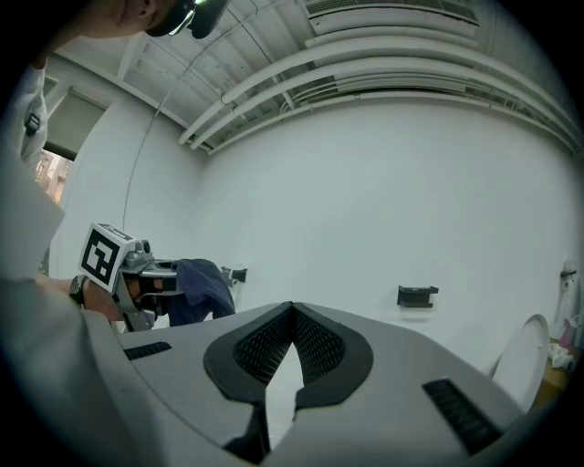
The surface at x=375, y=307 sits 573 mm from the camera.
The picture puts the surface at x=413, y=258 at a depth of 543 mm.
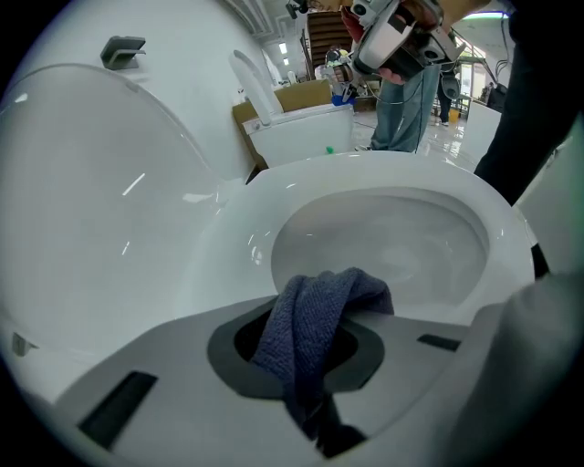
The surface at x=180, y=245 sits 157 mm from the camera.
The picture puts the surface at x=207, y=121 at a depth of 639 mm.
